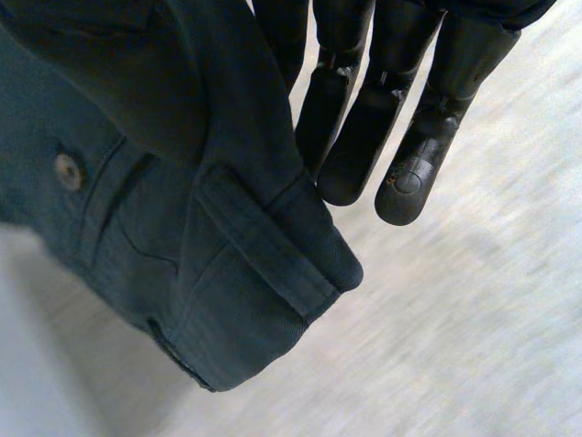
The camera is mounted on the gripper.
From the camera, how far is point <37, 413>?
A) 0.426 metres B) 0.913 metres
A) 0.426 metres
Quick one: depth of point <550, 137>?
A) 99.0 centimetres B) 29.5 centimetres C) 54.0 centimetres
C) 54.0 centimetres
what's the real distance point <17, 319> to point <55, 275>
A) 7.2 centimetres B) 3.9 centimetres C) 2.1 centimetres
A) 7.2 centimetres
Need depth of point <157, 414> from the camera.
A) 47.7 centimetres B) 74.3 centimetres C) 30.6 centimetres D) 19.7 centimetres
A) 47.7 centimetres
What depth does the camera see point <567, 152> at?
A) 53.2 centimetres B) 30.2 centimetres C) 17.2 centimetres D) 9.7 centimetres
A) 53.2 centimetres
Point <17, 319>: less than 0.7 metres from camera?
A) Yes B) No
A) Yes
